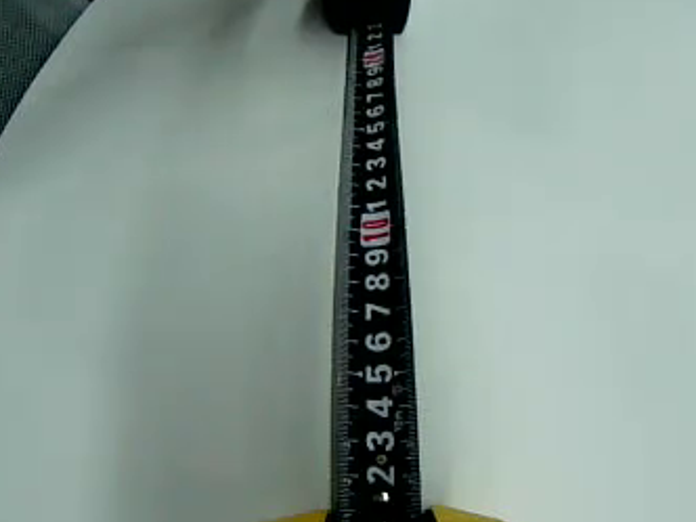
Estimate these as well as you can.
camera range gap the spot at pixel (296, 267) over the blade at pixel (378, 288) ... 2.5 centimetres
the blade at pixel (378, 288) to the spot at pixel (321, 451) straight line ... 5.6 centimetres
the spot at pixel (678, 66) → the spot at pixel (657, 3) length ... 9.8 centimetres
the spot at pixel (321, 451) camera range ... 13.2 centimetres
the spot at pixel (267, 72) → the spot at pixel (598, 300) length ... 19.1 centimetres
